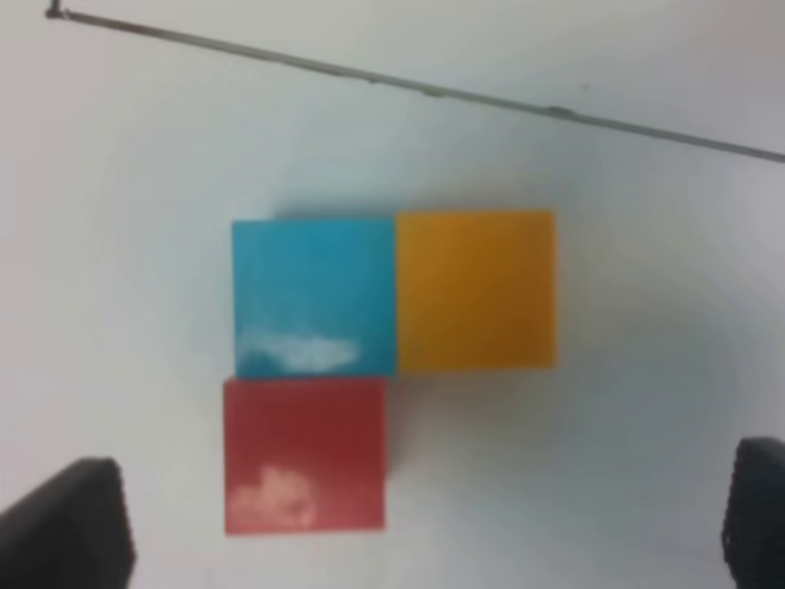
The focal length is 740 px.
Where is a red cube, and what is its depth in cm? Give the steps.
Position in the image: (304, 455)
Edge pixels: (225, 457), (386, 455)
Size in pixels = √((386 − 225)² + (457 − 455)²) = 161 px
True size ≈ 3.9 cm
Distance = focal length × true size ÷ size in pixels = 740 × 3.9 ÷ 161 = 17.9 cm
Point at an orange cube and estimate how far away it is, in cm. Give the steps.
Position in the image: (477, 291)
Edge pixels: (475, 210), (477, 369)
Size in pixels = √((477 − 475)² + (369 − 210)²) = 159 px
True size ≈ 3.9 cm
Distance = focal length × true size ÷ size in pixels = 740 × 3.9 ÷ 159 = 18.2 cm
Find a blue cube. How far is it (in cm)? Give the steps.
Position in the image: (315, 298)
Edge pixels: (234, 298), (395, 296)
Size in pixels = √((395 − 234)² + (298 − 296)²) = 161 px
True size ≈ 3.9 cm
Distance = focal length × true size ÷ size in pixels = 740 × 3.9 ÷ 161 = 17.9 cm
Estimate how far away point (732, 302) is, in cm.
22.2
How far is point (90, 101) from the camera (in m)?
0.221
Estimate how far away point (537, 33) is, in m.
0.216
